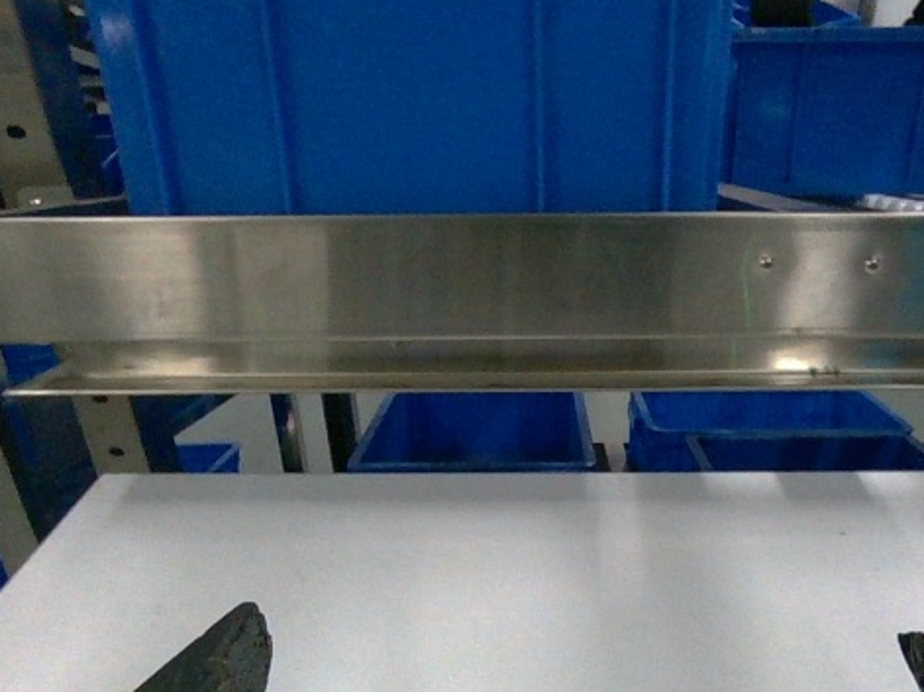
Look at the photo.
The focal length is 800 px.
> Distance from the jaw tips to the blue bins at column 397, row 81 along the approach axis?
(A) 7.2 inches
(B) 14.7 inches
B
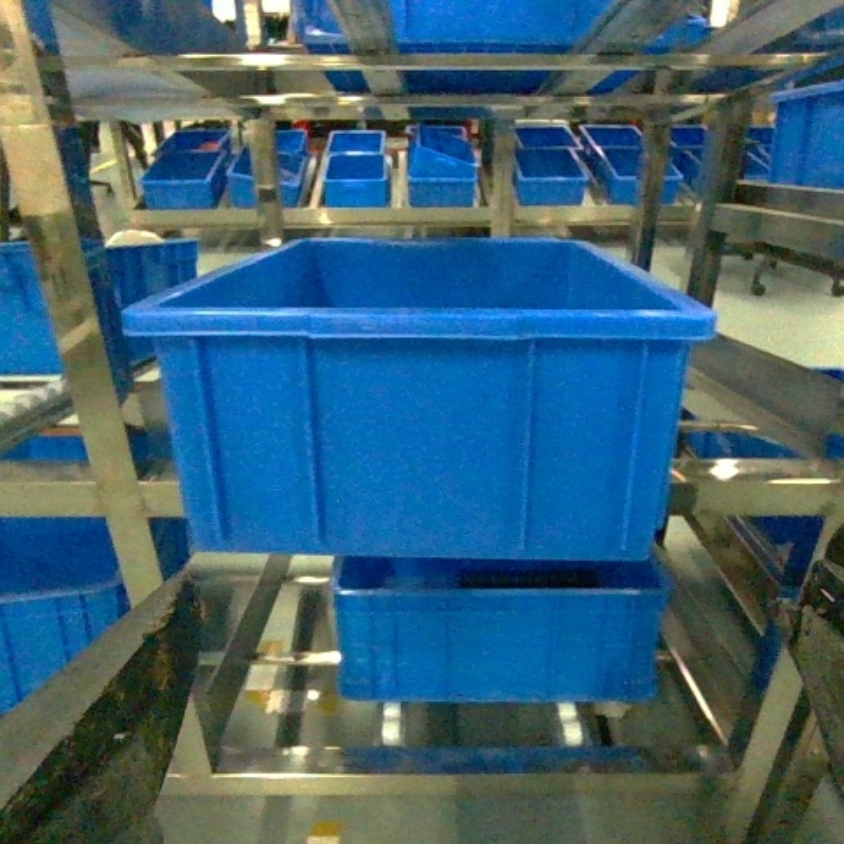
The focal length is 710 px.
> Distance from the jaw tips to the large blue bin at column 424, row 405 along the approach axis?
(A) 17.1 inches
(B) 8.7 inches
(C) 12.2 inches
C
